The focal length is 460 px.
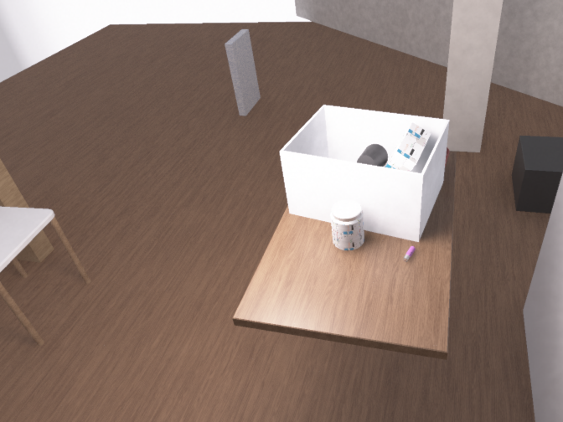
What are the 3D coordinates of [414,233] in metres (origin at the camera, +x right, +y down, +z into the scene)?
(0.360, 0.060, 1.225)

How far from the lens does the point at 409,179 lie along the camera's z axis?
1.130 m

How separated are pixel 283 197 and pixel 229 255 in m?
0.558

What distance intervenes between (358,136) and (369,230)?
349 millimetres

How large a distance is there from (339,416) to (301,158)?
3.327 ft

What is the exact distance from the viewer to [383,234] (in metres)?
1.281

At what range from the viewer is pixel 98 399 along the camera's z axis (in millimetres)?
1905

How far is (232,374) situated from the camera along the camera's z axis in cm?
190.1

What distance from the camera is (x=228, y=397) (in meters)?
1.824

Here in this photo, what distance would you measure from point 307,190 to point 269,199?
151.4 centimetres

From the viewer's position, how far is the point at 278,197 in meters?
2.836

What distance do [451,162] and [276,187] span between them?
1532 mm

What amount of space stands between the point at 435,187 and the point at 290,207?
1.417 ft

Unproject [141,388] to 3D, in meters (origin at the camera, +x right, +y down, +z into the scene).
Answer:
(-0.566, 0.718, 1.917)

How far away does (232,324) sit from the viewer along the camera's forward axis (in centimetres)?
210.6

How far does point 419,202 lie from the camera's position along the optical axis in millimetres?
1156

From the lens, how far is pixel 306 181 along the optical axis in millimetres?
1301

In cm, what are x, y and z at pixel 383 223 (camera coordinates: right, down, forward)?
(28.2, 3.6, 125.8)
